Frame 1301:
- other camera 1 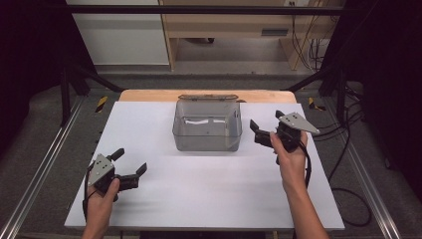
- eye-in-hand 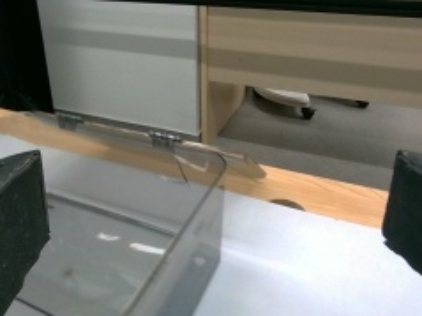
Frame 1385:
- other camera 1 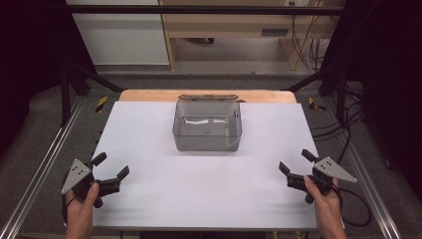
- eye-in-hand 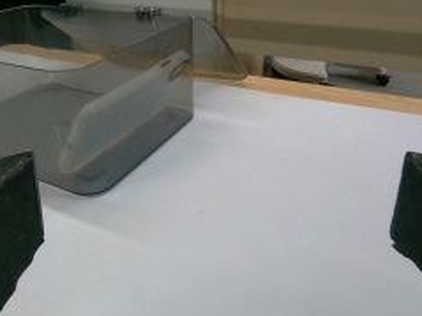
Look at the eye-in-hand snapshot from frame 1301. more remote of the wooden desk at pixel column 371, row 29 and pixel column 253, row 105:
pixel column 253, row 105
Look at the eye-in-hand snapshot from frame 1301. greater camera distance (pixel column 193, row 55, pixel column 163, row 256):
pixel column 193, row 55
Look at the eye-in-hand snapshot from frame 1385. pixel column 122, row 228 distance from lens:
249 mm
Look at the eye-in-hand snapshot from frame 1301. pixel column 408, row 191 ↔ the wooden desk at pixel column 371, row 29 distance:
1284 mm
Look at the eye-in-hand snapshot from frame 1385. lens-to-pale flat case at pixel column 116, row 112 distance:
267 mm
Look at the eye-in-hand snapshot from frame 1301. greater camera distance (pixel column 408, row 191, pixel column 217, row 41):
pixel column 217, row 41
